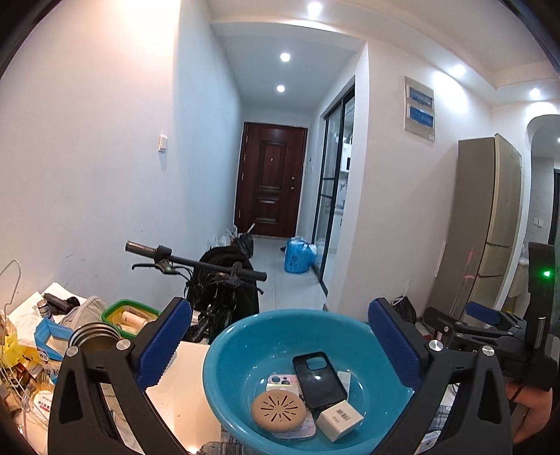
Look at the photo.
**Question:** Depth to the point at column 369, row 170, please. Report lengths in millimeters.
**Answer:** The depth of the point at column 369, row 170 is 1323 millimeters.

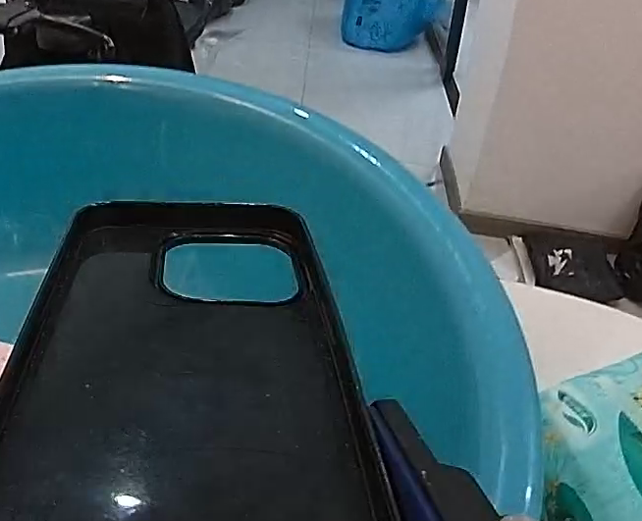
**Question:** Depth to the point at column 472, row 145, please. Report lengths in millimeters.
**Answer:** The depth of the point at column 472, row 145 is 1473 millimeters.

